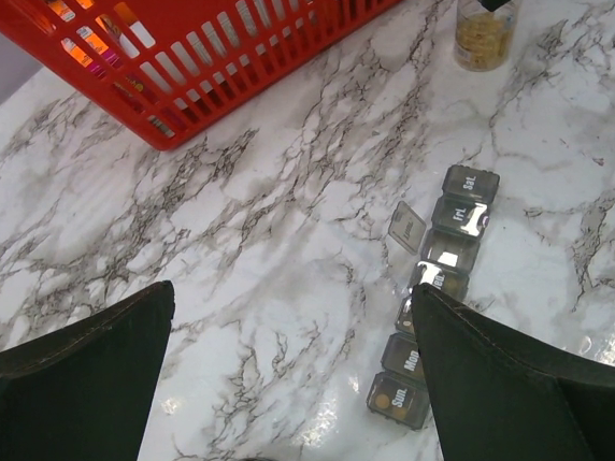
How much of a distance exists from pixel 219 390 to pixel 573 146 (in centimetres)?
34.9

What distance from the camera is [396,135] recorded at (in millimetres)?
387

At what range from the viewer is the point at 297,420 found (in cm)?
31.0

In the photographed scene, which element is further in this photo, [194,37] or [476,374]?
[194,37]

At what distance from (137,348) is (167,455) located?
25.3cm

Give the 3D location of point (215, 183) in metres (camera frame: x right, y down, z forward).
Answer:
(-0.090, -0.046, 0.413)

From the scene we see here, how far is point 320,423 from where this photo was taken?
0.30 metres

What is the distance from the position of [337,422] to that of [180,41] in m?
0.32

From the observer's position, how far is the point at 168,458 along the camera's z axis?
0.32 meters

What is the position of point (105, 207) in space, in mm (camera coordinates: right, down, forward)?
(-208, -23, 434)

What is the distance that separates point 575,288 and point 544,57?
0.22 metres

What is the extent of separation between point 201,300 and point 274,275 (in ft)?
0.23

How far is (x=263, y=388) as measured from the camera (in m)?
0.33

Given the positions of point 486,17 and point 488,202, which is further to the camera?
point 486,17

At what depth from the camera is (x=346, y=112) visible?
41.0cm

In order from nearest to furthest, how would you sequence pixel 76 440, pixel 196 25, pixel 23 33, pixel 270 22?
pixel 76 440
pixel 23 33
pixel 196 25
pixel 270 22

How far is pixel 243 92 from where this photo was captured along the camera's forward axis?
423 mm

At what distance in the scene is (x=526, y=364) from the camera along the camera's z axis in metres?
0.08

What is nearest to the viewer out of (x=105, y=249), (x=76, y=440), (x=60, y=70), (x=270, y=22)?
(x=76, y=440)

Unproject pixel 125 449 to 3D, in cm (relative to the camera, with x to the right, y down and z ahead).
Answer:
(-4.9, 5.9, 11.2)

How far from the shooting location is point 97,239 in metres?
0.42

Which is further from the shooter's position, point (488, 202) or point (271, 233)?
point (271, 233)

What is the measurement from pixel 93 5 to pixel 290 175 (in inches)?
7.78
